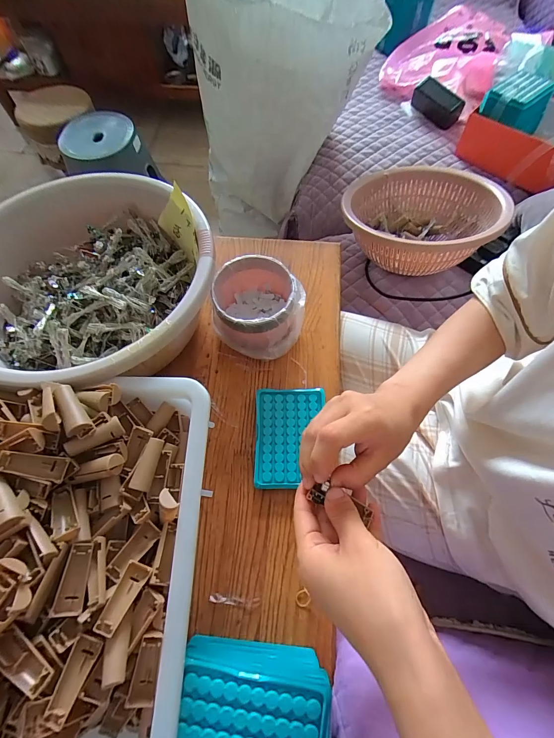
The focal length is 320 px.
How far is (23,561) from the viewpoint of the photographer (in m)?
0.243

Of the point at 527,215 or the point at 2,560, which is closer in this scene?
the point at 2,560

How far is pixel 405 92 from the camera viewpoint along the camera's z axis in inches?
33.42

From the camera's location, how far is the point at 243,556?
38.5 centimetres

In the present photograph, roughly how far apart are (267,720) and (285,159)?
96.3 cm

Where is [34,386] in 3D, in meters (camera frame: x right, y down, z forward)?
(-0.245, 0.018, 0.328)

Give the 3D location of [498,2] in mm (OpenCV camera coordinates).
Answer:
(698, -1157, 1022)

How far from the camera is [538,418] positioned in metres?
0.270

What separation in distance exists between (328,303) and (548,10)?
128.5 centimetres

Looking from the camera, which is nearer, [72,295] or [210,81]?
[72,295]

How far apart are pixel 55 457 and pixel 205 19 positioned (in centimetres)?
82.9

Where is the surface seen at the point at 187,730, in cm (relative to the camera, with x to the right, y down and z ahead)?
(-7.1, 28.8, 25.8)

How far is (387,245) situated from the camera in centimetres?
52.8

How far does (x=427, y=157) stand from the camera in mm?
769

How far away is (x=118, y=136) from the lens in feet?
3.637

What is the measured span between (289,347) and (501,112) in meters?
0.678

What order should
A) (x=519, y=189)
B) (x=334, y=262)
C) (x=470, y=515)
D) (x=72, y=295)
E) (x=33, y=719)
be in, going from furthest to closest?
(x=519, y=189) > (x=334, y=262) > (x=72, y=295) > (x=470, y=515) > (x=33, y=719)

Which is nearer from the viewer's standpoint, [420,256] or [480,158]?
[420,256]

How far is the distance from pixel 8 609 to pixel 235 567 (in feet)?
0.727

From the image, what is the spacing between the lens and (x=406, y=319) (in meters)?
0.605

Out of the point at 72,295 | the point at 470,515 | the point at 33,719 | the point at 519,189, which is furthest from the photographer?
the point at 519,189

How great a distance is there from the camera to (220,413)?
0.456 meters

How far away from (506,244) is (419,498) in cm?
51.3
